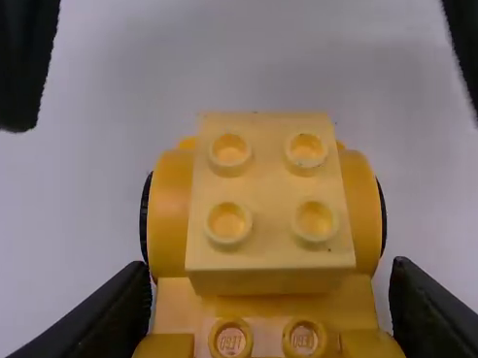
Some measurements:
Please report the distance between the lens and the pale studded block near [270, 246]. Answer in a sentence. The distance from the camera to the pale studded block near [270, 246] comes out to 7.3 cm.
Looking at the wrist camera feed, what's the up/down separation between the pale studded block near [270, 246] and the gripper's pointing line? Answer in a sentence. For the arm to point straight at the pale studded block near [270, 246], its up/down shift in the gripper's own frame is 2.3 cm up.
